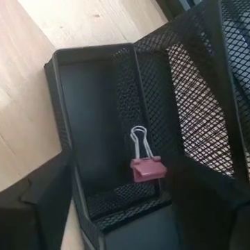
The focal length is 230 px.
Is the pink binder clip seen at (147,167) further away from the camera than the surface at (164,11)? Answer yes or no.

No.

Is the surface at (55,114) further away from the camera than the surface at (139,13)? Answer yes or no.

No.

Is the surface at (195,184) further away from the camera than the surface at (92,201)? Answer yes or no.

No.

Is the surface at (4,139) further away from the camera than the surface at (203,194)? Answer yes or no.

Yes.

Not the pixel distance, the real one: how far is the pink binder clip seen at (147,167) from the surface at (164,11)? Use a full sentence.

The distance from the pink binder clip seen at (147,167) to the surface at (164,11) is 15.5 centimeters.

